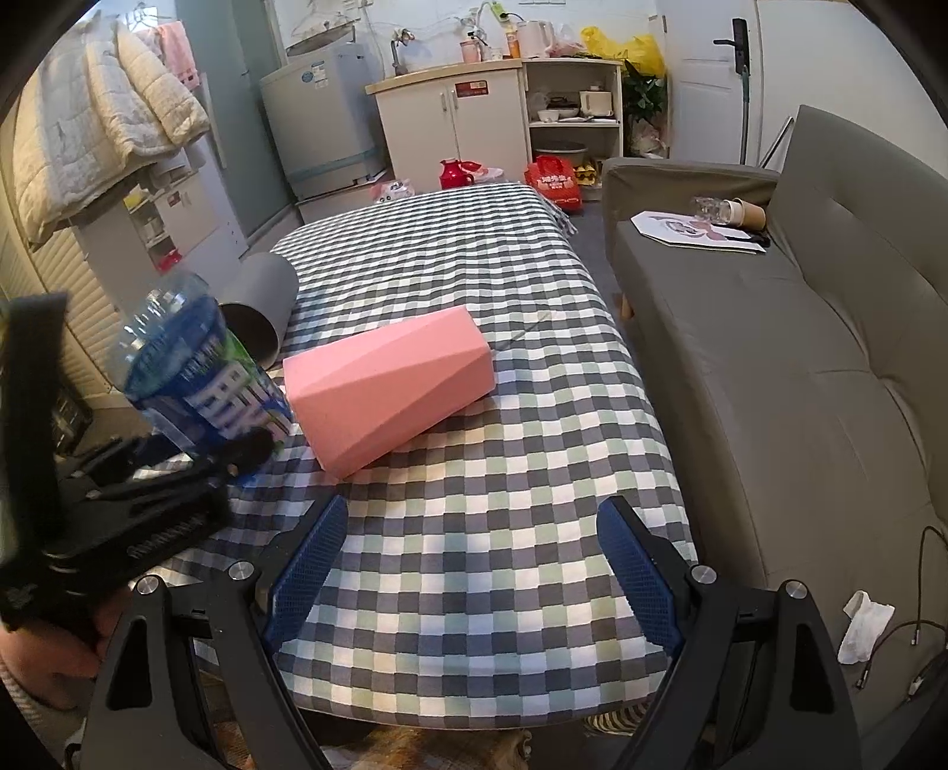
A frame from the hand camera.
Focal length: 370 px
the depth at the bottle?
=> 0.128 m
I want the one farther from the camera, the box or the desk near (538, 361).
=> the desk
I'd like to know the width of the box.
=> 0.056 m
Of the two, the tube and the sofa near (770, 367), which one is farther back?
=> the sofa
